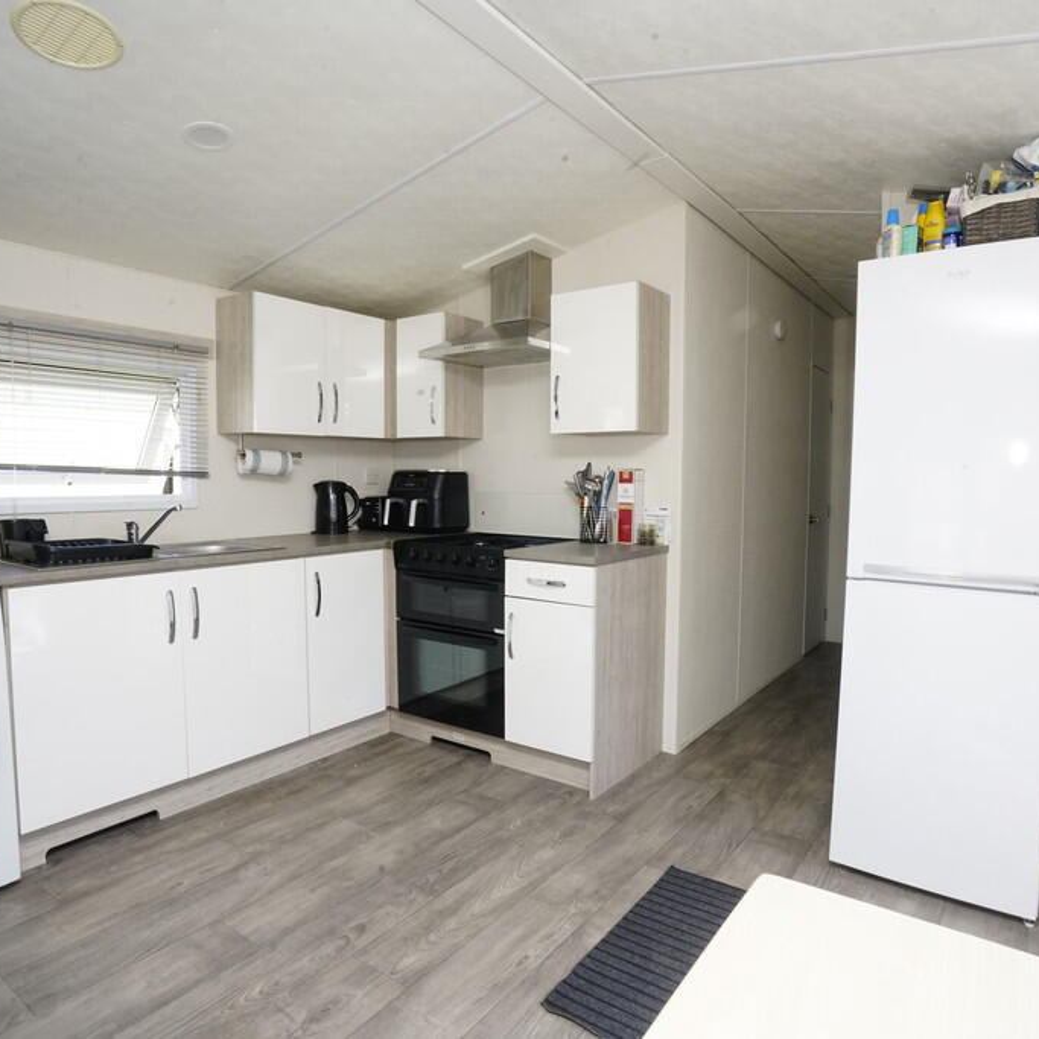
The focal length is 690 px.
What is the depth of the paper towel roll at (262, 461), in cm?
316.9
